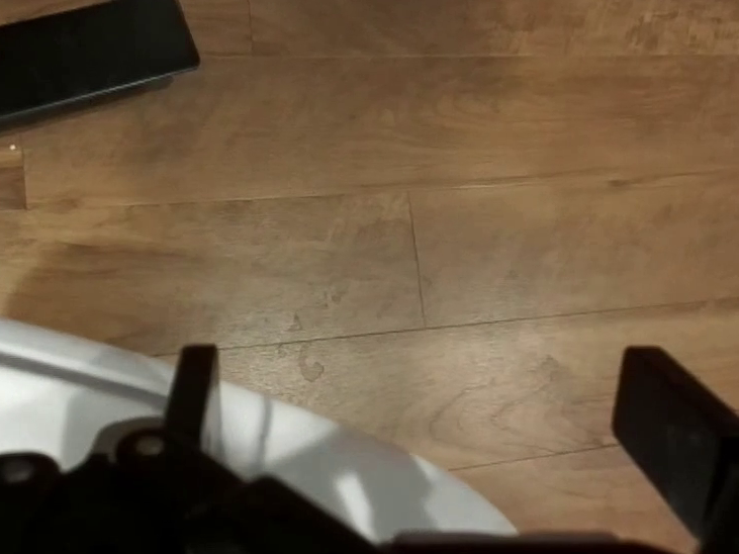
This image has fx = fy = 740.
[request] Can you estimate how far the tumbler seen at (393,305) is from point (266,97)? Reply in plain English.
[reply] This photo doesn't show any tumbler.
